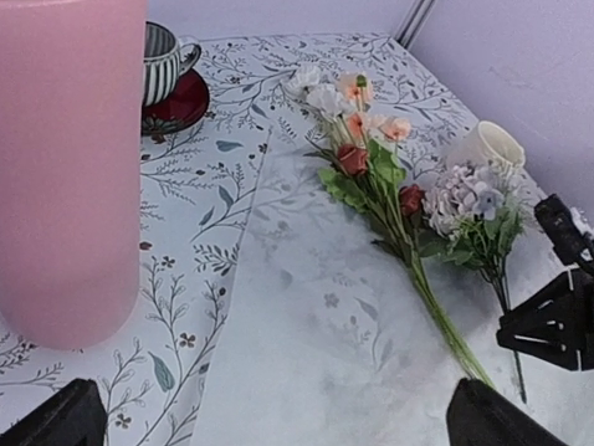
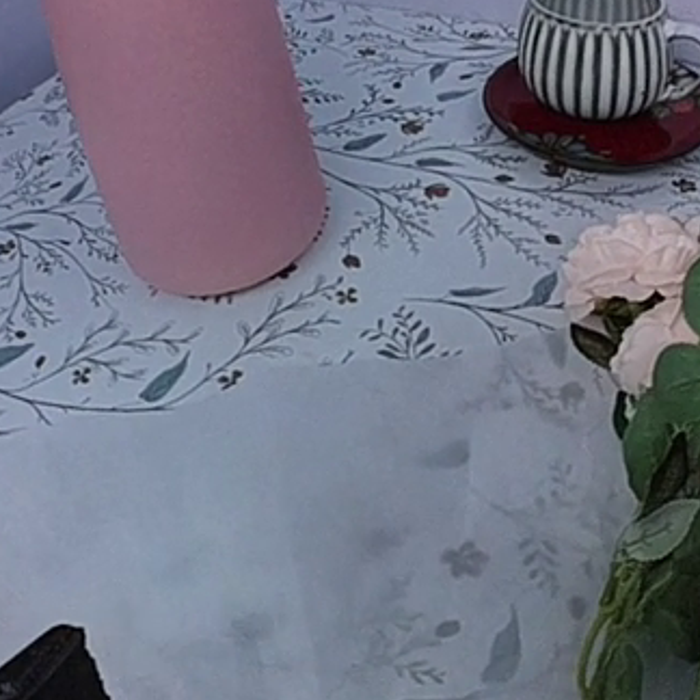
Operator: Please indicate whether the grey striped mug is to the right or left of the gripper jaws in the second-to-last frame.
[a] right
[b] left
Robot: b
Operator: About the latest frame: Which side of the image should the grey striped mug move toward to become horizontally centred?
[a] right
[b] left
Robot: b
